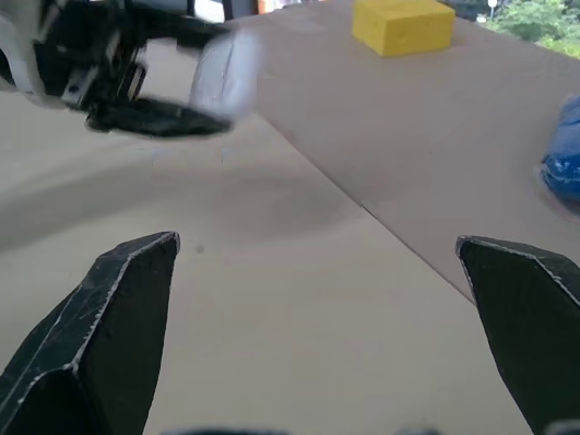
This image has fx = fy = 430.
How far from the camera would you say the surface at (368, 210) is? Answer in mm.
about 313 millimetres
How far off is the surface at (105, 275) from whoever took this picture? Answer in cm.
about 7.3 centimetres
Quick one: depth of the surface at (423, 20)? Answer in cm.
about 51.6 centimetres
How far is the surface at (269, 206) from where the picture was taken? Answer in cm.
about 31.8 centimetres
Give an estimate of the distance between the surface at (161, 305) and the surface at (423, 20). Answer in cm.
about 53.5 centimetres
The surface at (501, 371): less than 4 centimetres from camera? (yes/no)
no
